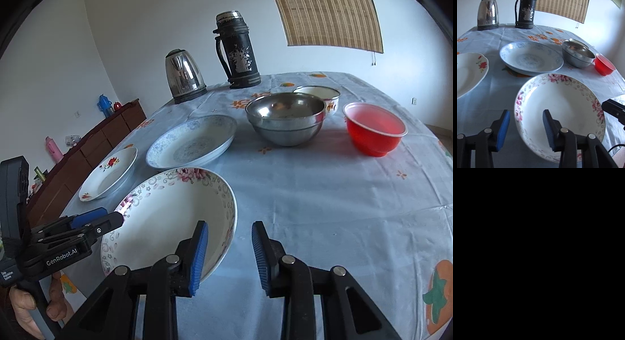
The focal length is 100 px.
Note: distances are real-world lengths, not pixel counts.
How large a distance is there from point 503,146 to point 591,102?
7.52 inches

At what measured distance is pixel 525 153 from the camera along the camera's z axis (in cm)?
11.2

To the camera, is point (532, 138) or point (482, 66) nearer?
point (532, 138)

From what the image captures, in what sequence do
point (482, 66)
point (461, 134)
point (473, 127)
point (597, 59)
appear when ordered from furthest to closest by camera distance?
point (597, 59) > point (482, 66) > point (473, 127) > point (461, 134)

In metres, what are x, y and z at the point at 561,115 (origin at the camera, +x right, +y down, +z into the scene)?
(0.041, 0.058, 0.173)

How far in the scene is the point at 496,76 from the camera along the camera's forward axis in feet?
0.674

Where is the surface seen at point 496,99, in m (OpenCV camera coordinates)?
(-0.083, 0.030, 0.163)

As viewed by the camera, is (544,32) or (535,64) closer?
(535,64)

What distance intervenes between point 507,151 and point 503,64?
0.685ft

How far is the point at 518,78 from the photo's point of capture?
21.7 centimetres

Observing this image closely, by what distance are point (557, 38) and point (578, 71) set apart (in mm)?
338

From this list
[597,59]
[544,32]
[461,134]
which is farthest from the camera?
[544,32]

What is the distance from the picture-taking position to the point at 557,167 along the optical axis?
0.104 meters

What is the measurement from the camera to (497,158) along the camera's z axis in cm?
9.5

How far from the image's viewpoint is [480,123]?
12.3cm

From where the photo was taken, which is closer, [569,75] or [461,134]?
[461,134]

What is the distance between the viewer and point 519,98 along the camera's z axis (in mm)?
144

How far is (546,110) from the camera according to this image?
0.371ft

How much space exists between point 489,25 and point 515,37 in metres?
0.270

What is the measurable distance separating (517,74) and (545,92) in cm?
8.4

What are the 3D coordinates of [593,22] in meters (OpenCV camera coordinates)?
(1.396, -1.542, 1.786)

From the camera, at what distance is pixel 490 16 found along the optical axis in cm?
44.7

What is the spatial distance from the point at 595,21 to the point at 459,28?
3177mm
